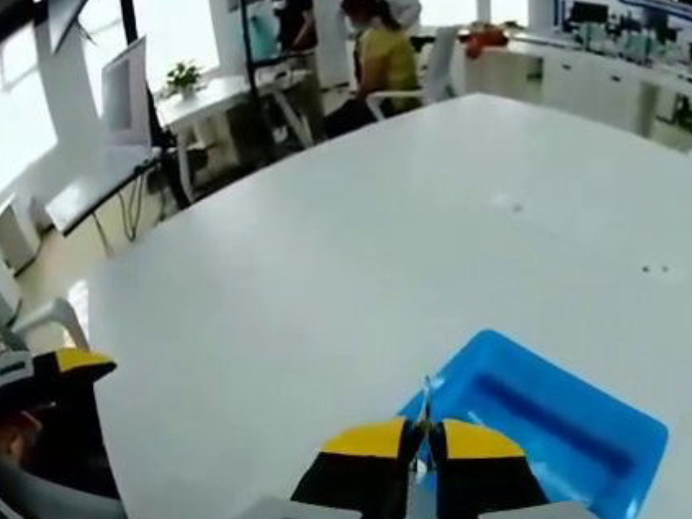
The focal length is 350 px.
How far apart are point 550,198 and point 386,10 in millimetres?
1520

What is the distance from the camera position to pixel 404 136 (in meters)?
0.714

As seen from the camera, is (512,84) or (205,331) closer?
(205,331)

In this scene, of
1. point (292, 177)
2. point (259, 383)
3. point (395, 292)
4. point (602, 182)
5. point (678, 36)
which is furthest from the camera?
point (678, 36)

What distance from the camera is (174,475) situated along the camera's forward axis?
0.785 ft

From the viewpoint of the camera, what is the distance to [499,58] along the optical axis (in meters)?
2.564

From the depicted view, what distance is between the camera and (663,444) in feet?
0.415

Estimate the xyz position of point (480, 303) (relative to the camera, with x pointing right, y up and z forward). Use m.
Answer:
(0.134, -0.046, 0.329)

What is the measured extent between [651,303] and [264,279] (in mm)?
457

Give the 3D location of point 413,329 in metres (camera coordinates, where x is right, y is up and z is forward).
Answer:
(0.063, -0.068, 0.322)

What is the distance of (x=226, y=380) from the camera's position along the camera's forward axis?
314mm

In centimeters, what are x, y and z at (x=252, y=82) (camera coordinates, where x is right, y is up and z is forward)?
(-49.7, 84.9, 151.1)

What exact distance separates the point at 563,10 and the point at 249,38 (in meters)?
6.108

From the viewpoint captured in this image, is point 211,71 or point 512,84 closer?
point 512,84

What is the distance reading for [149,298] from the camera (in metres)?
0.437

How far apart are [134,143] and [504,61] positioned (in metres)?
3.199

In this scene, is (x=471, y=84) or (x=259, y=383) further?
(x=471, y=84)

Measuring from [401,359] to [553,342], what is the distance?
0.143 m

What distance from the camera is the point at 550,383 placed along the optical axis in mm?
205

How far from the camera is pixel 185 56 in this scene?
10.805 ft

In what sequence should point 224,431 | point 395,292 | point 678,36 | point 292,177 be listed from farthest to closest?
point 678,36 > point 292,177 > point 395,292 > point 224,431

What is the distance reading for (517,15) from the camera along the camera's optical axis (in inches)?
184.32

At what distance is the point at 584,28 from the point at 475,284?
5449 millimetres
